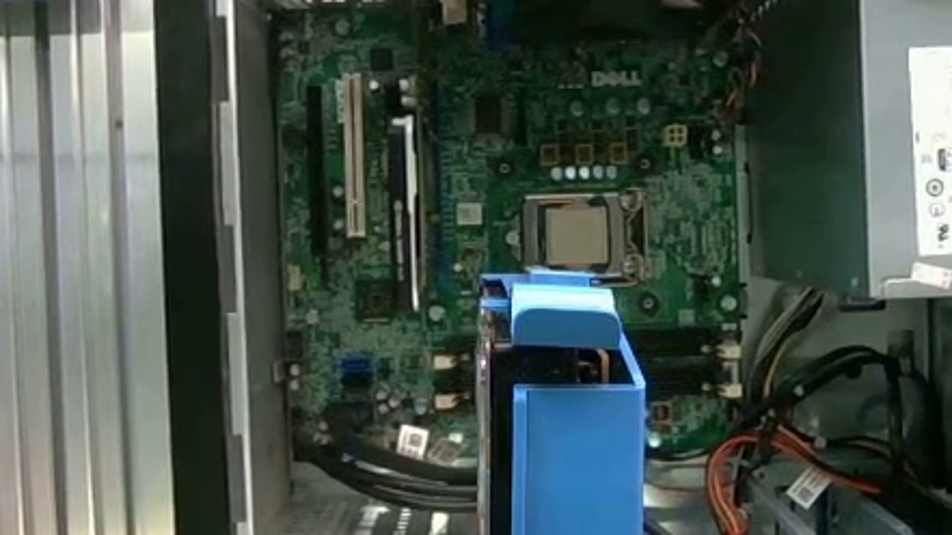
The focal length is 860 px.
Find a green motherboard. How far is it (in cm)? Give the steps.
Location: (454, 156)
Edges: (285, 237), (736, 222)
Size in the image = sqrt((736 - 285)^2 + (237 - 222)^2) = 451 px
Actual size ≈ 24.1 cm
Distance from the camera = focal length * actual size / size in the image = 860 * 24.1 / 451 = 46.0 cm
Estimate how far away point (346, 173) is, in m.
0.441
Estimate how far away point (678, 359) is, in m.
0.454
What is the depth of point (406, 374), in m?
0.456
